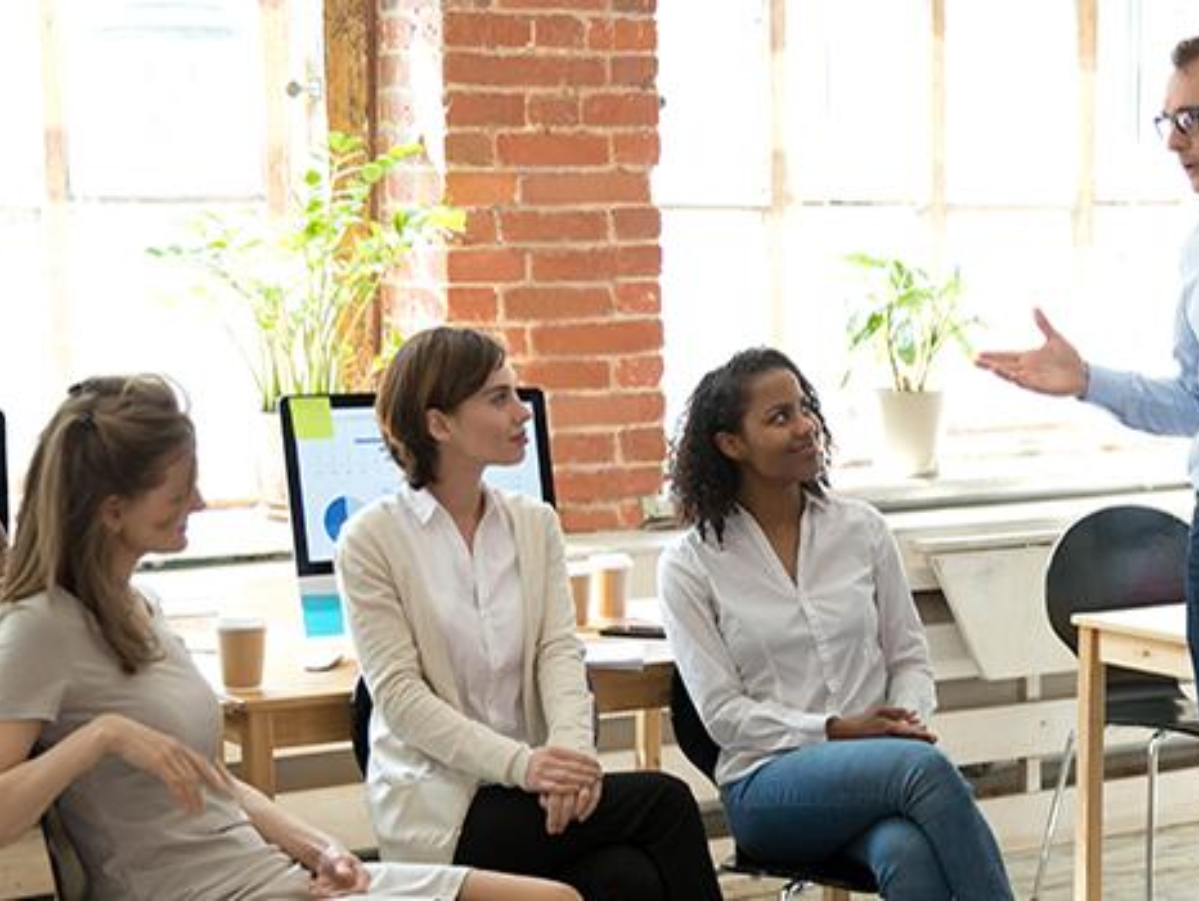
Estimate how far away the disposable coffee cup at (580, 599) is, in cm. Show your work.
Opposite edges: (577, 562), (585, 627)
Real size ≈ 11.4 cm
Size in the image = √((585 − 577)² + (627 − 562)²) = 65 px
Focal length ≈ 2660 px
Depth = focal length × real size ÷ size in the image = 2660 × 11.4 ÷ 65 = 466.5 cm
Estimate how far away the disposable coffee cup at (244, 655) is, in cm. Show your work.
Opposite edges: (241, 619), (241, 691)
Real size ≈ 10.7 cm
Size in the image = 691 − 619 = 72 px
Depth = focal length × real size ÷ size in the image = 2660 × 10.7 ÷ 72 = 395.3 cm
